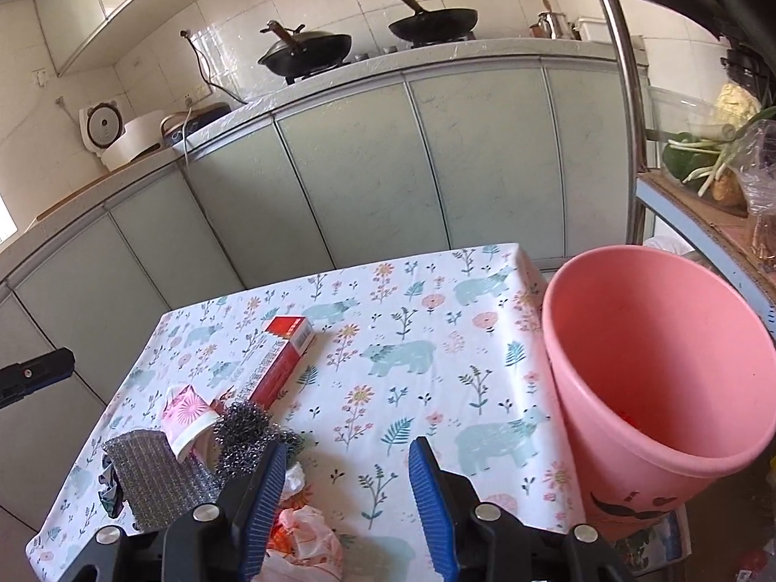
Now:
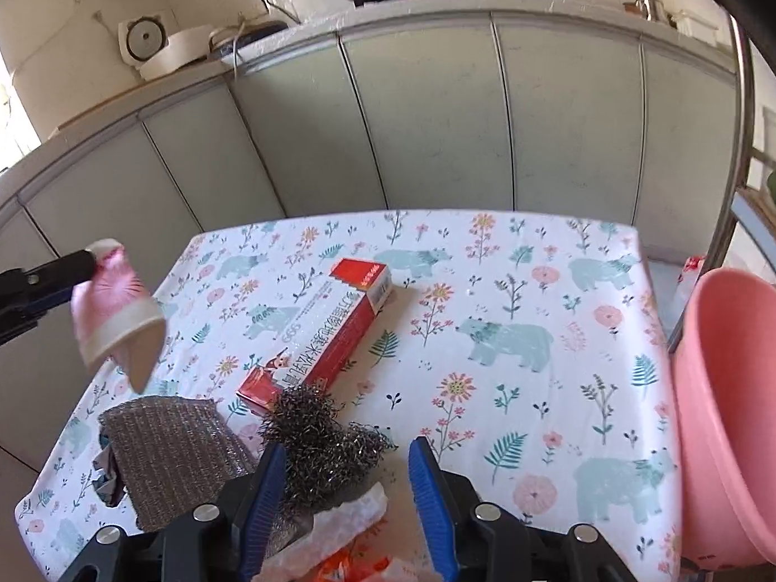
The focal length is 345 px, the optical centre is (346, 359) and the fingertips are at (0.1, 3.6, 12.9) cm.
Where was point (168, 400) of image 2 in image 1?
[154, 433]
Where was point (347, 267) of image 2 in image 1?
[277, 323]
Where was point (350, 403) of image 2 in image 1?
[284, 419]
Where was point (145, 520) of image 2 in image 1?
[145, 524]
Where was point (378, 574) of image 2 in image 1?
[292, 511]
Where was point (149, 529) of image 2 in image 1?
[149, 529]
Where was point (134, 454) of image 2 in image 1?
[131, 469]
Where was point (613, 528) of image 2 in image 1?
[496, 476]
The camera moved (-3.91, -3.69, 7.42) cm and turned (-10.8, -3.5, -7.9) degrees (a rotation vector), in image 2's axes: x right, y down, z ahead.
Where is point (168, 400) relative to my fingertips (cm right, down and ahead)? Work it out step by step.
Same point in image 1: (154, 433)
Lens distortion: large, but it mostly cancels out here
Corrected for the turn = (154, 433) rotated by (10.8, 3.5, 7.9) degrees = (180, 342)
Shift in y = 342 - 400 = -58 px
Pixels from centre = 342 - 359 = -17 px
Depth = (focal length * move down - pixels from centre * move ahead) / shift = (345 * (-3.69) - (-17) * 7.42) / (-58) = (-1273.05 - (-126.14)) / (-58) = -1146.91 / (-58) = 19.8 cm
Right of the camera ~ -11.4 cm
Down from the camera ~ 2.6 cm
From the fingertips = (right, down, depth) - fingertips = (-11.4, 2.6, 19.8) - (0.1, 3.6, 12.9) = (-11.5, -1.0, 6.9) cm
Is that point where the fingertips would close? no
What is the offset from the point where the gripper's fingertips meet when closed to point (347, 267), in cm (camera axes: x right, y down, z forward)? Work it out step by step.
Same point in image 1: (277, 323)
Lens distortion: small
Corrected for the turn = (277, 323) rotated by (10.8, 3.5, 7.9) degrees = (307, 248)
Shift in x = 307 - 347 = -40 px
Pixels from centre = 307 - 346 = -39 px
Depth = (focal length * move right - pixels from centre * move ahead) / shift = (345 * (-3.91) - (-39) * 7.42) / (-40) = (-1348.95 - (-289.38)) / (-40) = -1059.57 / (-40) = 26.5 cm
Right of the camera ~ 0.1 cm
Down from the camera ~ -7.3 cm
From the fingertips = (right, down, depth) - fingertips = (0.1, -7.3, 26.5) - (0.1, 3.6, 12.9) = (0.0, -10.9, 13.6) cm
Is that point where the fingertips would close? no
